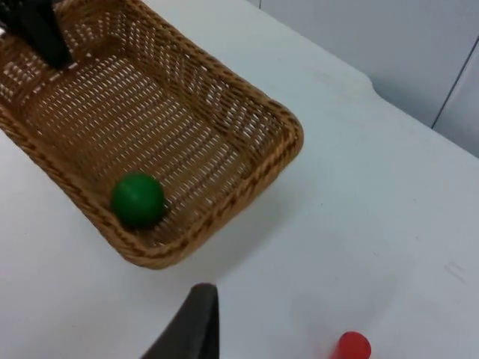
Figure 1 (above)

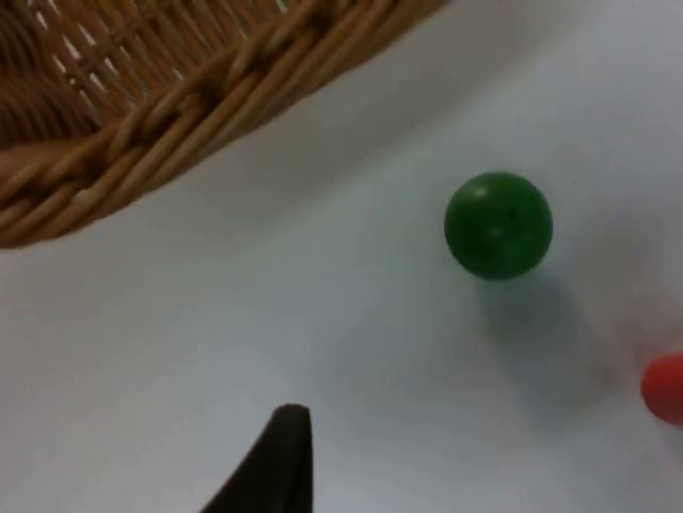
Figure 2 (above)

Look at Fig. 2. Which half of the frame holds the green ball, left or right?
Right
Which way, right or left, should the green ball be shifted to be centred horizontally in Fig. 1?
Right
